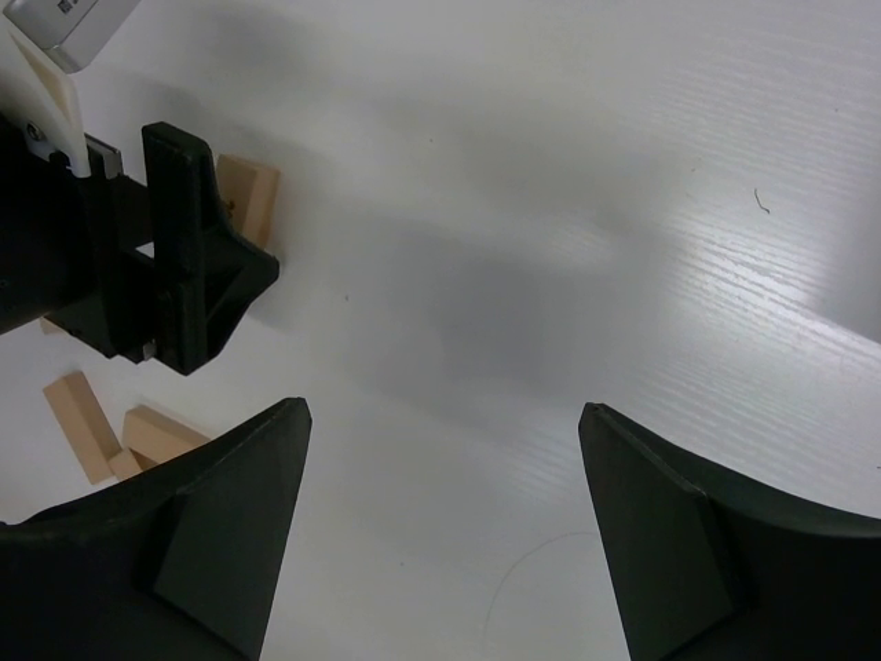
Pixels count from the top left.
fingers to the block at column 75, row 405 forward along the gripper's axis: 12 cm
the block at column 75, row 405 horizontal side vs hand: Left
